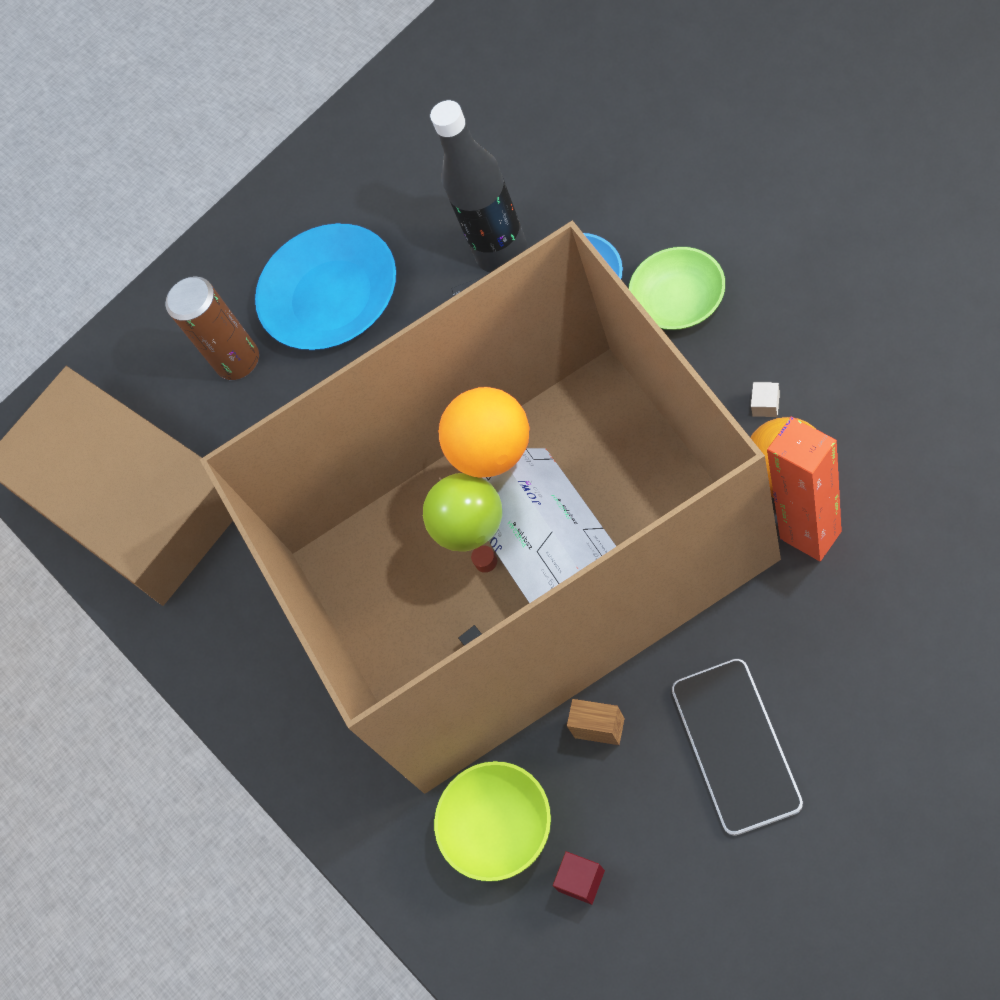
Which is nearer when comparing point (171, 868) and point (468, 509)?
point (468, 509)

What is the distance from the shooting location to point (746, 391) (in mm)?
1439

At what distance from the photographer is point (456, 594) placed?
141.6cm

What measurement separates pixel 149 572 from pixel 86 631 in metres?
1.127

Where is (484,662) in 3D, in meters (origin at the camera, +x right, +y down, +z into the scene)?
(-0.013, 0.134, 1.186)

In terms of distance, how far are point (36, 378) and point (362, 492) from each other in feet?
1.519

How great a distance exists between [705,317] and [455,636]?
40.9 centimetres

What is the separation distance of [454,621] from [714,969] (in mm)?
405

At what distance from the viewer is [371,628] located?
4.664 ft

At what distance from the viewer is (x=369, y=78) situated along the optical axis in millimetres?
1736

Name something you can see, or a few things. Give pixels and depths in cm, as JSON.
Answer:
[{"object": "can", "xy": [212, 328], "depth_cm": 150.0}, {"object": "box", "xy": [114, 484], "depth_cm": 148.9}]

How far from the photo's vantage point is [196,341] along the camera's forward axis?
1.517m

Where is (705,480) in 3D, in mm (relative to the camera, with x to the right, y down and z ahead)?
(201, -19, 1405)

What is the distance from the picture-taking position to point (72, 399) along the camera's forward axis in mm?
1549

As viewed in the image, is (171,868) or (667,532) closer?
(667,532)

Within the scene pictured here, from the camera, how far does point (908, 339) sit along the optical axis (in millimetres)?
1422

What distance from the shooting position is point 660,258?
150.5 cm

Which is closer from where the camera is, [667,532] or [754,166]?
[667,532]
